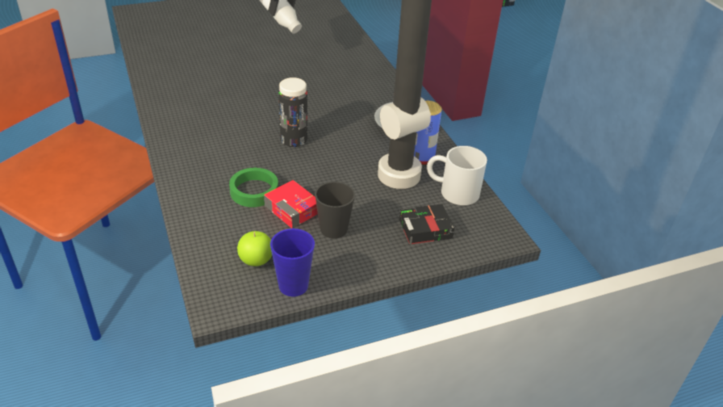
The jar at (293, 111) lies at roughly 5 feet from the camera.
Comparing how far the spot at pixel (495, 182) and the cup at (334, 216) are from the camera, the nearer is the cup at (334, 216).
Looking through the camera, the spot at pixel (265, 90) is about 6 feet away.
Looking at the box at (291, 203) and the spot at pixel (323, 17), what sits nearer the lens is the box at (291, 203).
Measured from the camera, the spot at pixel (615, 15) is 7 feet away.
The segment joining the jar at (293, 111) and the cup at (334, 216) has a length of 1 foot.
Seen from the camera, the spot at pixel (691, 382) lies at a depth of 7 feet.
